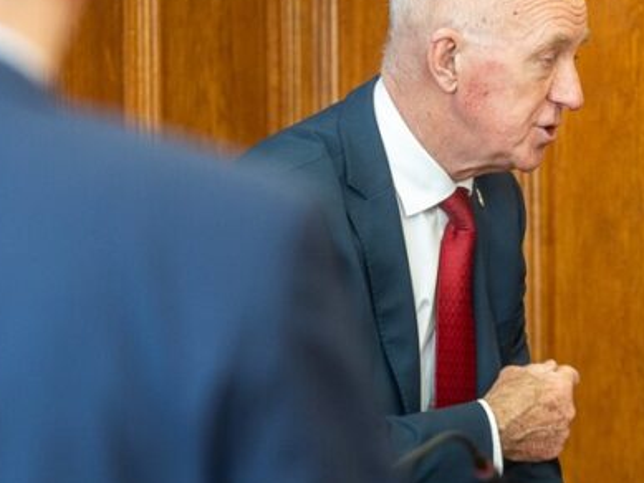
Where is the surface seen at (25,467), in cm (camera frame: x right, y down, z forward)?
(-15, 12, 218)

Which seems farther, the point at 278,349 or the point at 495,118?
the point at 495,118

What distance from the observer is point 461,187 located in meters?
6.25

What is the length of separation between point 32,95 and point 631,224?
6.03 meters

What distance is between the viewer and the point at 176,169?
91.0 inches

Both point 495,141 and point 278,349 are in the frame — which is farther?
point 495,141

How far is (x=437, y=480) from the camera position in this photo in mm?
5463

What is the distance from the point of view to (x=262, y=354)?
2.24 m

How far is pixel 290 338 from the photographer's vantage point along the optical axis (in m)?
2.27

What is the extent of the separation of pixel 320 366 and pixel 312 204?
112mm

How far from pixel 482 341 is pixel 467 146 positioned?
31 centimetres

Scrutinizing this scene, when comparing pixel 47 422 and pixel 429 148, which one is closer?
pixel 47 422

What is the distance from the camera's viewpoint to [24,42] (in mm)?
2369

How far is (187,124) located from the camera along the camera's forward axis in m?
8.47

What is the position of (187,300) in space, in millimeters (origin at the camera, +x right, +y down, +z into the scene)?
(-70, 31, 2240)

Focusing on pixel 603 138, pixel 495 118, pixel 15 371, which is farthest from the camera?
pixel 603 138

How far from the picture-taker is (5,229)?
223 centimetres

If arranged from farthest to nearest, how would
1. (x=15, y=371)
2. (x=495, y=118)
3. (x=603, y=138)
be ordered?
(x=603, y=138) → (x=495, y=118) → (x=15, y=371)

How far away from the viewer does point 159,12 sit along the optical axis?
8447 mm

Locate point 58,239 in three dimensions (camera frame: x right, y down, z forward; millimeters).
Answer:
(-137, -1, 2231)

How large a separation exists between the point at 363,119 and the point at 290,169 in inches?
10.4

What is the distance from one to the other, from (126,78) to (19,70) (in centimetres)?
605

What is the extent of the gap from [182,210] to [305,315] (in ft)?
0.28
